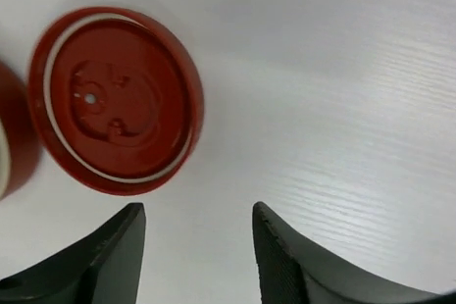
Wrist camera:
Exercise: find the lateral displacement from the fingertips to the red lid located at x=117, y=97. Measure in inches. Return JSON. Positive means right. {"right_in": -2.0}
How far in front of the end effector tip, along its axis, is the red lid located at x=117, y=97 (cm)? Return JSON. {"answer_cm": 10.4}
